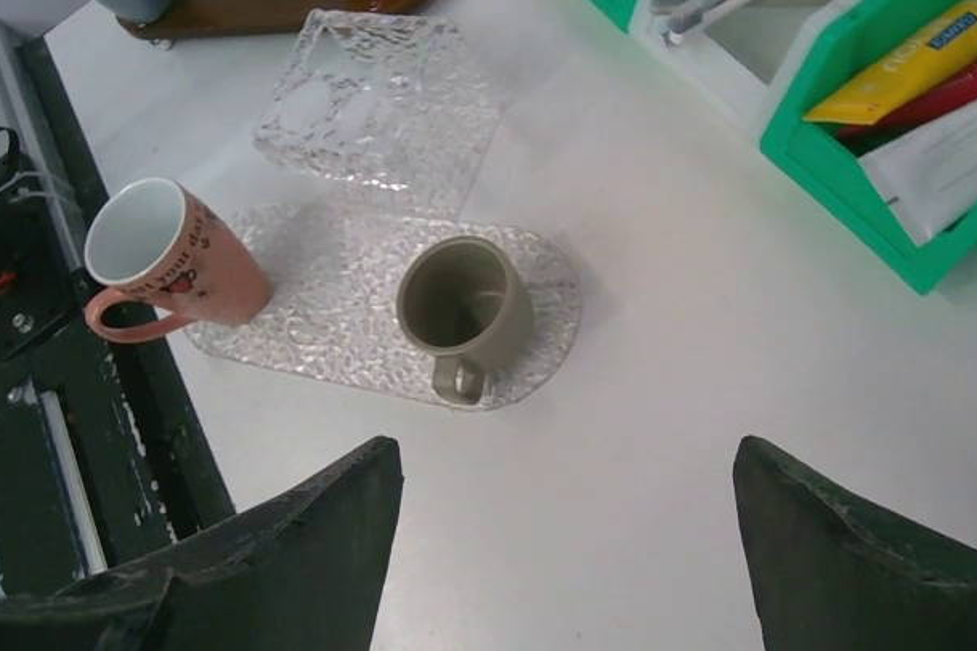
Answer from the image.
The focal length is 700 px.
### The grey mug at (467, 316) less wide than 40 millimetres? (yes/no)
No

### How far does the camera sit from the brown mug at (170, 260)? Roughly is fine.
375 millimetres

